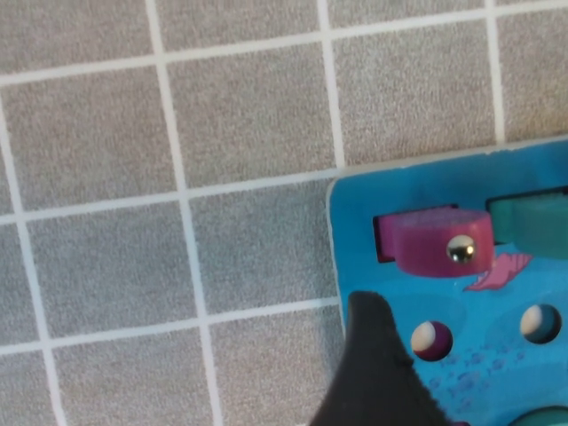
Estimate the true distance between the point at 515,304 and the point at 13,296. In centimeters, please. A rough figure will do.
15 cm

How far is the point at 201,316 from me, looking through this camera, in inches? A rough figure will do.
6 in

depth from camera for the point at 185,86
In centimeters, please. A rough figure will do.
15 cm

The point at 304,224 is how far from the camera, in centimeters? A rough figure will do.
16 cm

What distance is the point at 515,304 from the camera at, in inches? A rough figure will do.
6 in

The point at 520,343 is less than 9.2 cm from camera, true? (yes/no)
No

